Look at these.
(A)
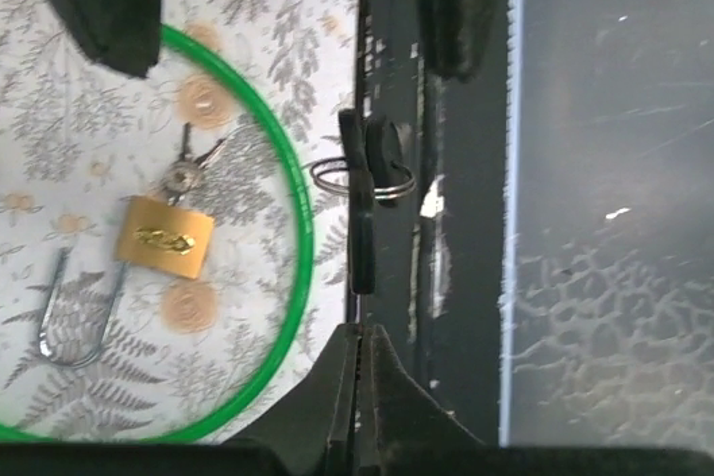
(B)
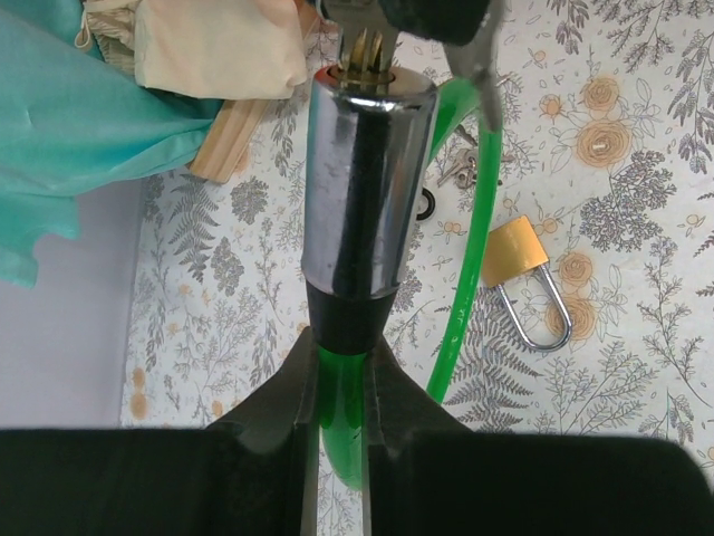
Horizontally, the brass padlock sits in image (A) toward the left.
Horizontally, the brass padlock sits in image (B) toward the right.
